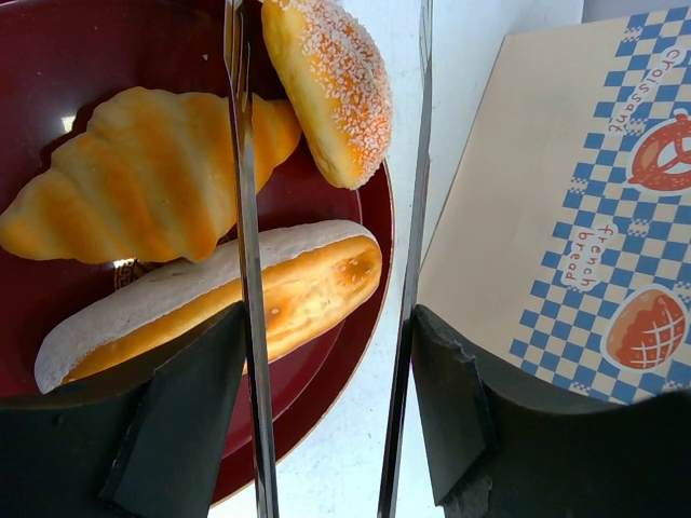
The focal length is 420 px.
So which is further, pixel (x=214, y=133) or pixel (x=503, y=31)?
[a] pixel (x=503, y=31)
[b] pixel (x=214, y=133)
[a] pixel (x=503, y=31)
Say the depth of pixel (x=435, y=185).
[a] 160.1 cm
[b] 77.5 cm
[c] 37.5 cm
[c] 37.5 cm
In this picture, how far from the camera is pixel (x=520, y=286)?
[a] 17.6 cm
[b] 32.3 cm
[b] 32.3 cm
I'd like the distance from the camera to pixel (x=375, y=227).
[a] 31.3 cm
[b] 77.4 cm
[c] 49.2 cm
[a] 31.3 cm
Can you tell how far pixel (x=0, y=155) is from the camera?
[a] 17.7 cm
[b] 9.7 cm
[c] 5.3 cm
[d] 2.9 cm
[a] 17.7 cm
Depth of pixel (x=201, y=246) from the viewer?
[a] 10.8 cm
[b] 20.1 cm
[b] 20.1 cm
